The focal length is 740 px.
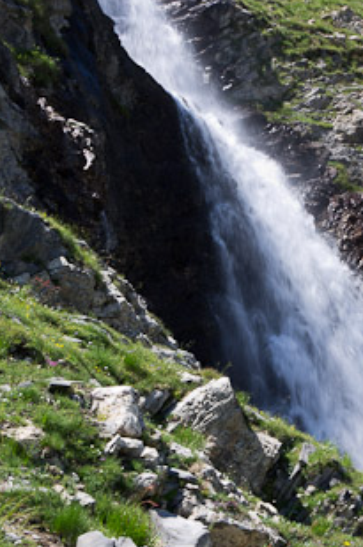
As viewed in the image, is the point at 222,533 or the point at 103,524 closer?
the point at 103,524

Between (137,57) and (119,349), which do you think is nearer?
(119,349)

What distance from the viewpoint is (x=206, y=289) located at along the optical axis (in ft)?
80.3

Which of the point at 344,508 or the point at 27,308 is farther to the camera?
the point at 344,508

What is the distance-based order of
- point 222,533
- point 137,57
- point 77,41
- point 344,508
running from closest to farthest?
point 222,533 → point 344,508 → point 77,41 → point 137,57

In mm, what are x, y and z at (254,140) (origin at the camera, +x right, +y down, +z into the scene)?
(3562, -6414, 35959)

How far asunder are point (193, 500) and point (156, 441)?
0.85 m

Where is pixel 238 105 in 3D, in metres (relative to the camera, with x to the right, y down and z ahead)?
(2.99, -8.70, 38.70)

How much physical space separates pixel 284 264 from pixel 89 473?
21508mm

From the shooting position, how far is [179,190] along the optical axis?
25.9m

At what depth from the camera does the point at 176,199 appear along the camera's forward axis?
25.6m

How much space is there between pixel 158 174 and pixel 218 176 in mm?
3594

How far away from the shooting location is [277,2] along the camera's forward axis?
46.5m

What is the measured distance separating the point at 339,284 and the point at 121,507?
2326cm

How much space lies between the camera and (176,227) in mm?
25154

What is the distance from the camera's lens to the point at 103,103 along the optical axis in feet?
77.2

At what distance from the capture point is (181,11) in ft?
145

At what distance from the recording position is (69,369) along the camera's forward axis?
28.4 ft

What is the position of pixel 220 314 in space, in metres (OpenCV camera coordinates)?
(1.30, 1.35, 24.11)

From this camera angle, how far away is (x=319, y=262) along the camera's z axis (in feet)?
93.7

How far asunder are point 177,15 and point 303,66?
8658mm

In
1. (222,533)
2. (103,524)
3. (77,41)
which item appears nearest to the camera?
(103,524)

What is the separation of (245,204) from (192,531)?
22.9 meters
